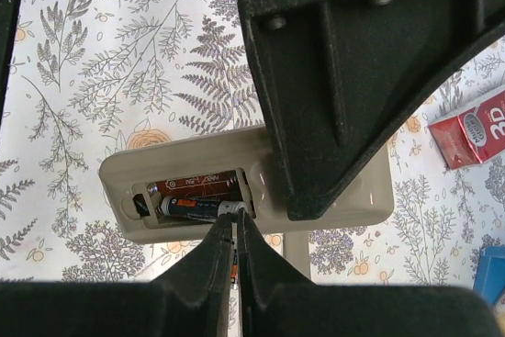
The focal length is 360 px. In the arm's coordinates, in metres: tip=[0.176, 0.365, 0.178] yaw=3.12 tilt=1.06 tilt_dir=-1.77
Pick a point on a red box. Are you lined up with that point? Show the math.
Red box: at (477, 131)
Going straight down, the gripper lands at: (234, 221)
Offset right in the picture ≈ 0.296 m
Offset up in the picture ≈ 0.098 m
Picture right, in the arm's axes = (cos(yaw), sin(yaw)) = (cos(3.12), sin(3.12)) = (-1.000, 0.022)
Picture up, in the arm's axes = (-sin(yaw), cos(yaw)) = (-0.022, -1.000)
Move = offset right × picture right + offset up × picture up = 0.296 × (-1.000, 0.022) + 0.098 × (-0.022, -1.000) = (-0.298, -0.091) m
New position = tip + move = (0.176, 0.365) + (-0.298, -0.091) = (-0.122, 0.274) m
Length of the move = √((-0.298)² + (-0.091)²) = 0.312 m
Lined up (within 0.02 m)? 0.312 ≥ 0.02, so no
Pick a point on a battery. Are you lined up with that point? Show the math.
Battery: at (199, 209)
Going straight down, the gripper lands at: (234, 221)
Offset right in the picture ≈ -0.012 m
Offset up in the picture ≈ 0.005 m
Picture right, in the arm's axes = (cos(yaw), sin(yaw)) = (cos(3.12), sin(3.12)) = (-1.000, 0.022)
Picture up, in the arm's axes = (-sin(yaw), cos(yaw)) = (-0.022, -1.000)
Move = offset right × picture right + offset up × picture up = -0.012 × (-1.000, 0.022) + 0.005 × (-0.022, -1.000) = (0.012, -0.005) m
New position = tip + move = (0.176, 0.365) + (0.012, -0.005) = (0.188, 0.360) m
Length of the move = √(0.012² + (-0.005)²) = 0.013 m
Lined up (within 0.02 m)? 0.013 < 0.02, so yes
